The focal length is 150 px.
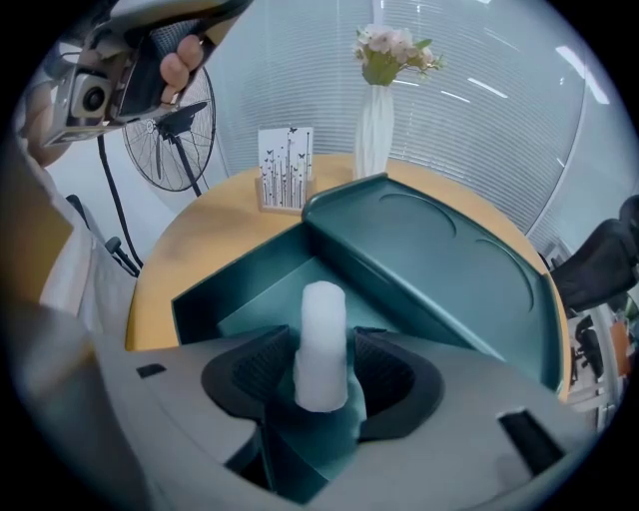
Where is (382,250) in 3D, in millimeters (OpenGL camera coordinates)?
(44, 2, -100)

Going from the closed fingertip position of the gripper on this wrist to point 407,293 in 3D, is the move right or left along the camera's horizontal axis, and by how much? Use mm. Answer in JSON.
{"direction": "right", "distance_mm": 59}

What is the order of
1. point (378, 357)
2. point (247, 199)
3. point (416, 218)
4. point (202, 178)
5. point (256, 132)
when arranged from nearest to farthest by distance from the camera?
point (378, 357) < point (416, 218) < point (247, 199) < point (256, 132) < point (202, 178)

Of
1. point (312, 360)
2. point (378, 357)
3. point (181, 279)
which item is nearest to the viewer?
point (378, 357)

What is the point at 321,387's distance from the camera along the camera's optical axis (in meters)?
0.075

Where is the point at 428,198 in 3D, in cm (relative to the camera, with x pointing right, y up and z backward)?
(13.1, 6.6, -15.2)

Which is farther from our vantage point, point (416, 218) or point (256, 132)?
point (256, 132)

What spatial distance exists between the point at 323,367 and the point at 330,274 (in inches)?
3.77

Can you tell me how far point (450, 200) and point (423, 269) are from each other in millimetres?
430

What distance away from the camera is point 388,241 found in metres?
0.107

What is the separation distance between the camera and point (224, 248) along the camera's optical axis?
0.203 m

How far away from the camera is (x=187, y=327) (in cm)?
9.9

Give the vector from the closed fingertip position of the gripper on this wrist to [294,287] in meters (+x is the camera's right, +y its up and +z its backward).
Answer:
(-0.019, 0.016, -0.048)

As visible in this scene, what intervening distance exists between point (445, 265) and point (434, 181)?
55.4 cm

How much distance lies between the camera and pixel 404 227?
0.118 m

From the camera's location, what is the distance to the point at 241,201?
0.303 meters

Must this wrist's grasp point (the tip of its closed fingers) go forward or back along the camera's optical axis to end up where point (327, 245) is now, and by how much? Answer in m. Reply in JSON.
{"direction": "forward", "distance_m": 0.021}

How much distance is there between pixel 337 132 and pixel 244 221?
2.275ft

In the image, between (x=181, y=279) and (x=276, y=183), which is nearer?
(x=181, y=279)

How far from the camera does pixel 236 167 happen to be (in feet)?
3.220

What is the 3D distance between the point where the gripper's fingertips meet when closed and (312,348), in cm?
2.1

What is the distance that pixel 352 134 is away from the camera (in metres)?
0.606

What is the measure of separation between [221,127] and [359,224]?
1.315m

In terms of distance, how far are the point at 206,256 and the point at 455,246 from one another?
0.967ft

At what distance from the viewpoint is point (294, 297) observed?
5.80 inches

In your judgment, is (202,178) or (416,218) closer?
(416,218)

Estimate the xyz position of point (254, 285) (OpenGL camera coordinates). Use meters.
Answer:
(-0.062, -0.032, -0.136)
